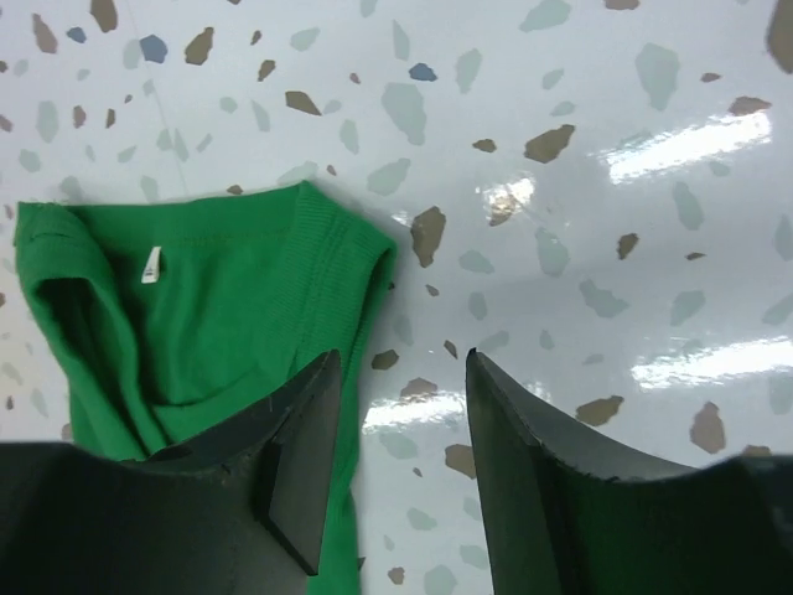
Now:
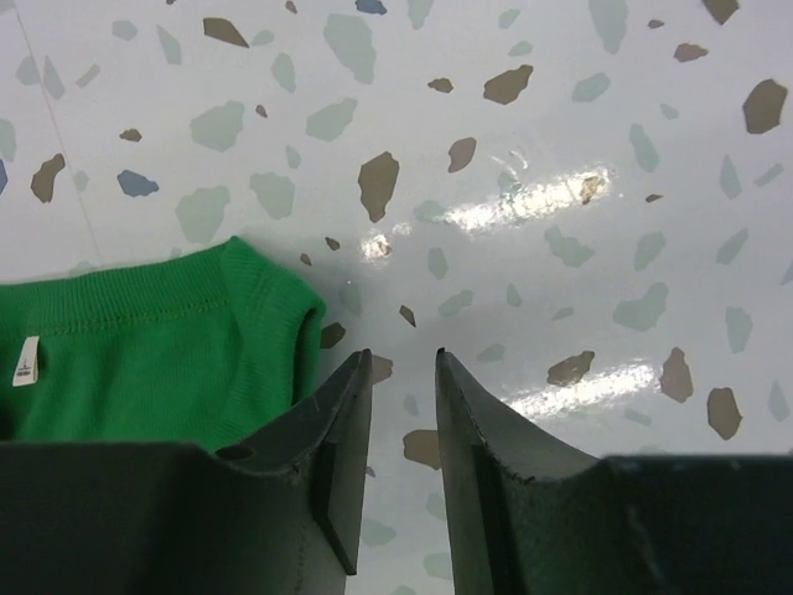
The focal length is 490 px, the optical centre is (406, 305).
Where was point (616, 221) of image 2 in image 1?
[653, 277]
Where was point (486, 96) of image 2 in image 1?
[527, 155]
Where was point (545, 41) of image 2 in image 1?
[589, 100]
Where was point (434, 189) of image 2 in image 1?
[476, 240]
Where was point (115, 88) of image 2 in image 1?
[223, 152]
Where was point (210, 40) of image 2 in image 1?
[290, 110]
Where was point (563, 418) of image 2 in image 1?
hidden
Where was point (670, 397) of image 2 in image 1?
[700, 447]
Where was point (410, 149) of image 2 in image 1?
[456, 204]
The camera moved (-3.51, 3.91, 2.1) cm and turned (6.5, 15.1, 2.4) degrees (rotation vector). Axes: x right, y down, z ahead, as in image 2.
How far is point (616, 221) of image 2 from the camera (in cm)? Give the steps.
Match in image 1: (653, 277)
Lens distortion: small
With the camera's turn undone = (653, 277) rotated by (-6.5, -15.1, -2.4) degrees = (507, 326)
Parallax in x = 507 − 616 = -109 px
Pixels from centre = 507 − 406 = 101 px
Depth = (focal length × move right − pixels from centre × move ahead) ÷ parallax = (490 × (-3.51) − 101 × 2.1) ÷ (-109) = (-1719.9 − 212.1) ÷ (-109) = -1932 ÷ (-109) = 17.7 cm
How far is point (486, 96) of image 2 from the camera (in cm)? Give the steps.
Match in image 1: (527, 155)
Lens distortion: small
With the camera's turn undone = (527, 155) rotated by (-6.5, -15.1, -2.4) degrees = (389, 215)
Parallax in y = 215 − 96 = 119 px
Pixels from centre = 215 − 305 = -90 px
Depth = (focal length × move down − pixels from centre × move ahead) ÷ parallax = (490 × 3.91 − (-90) × 2.1) ÷ 119 = (1915.9 − (-189)) ÷ 119 = 2104.9 ÷ 119 = 17.7 cm
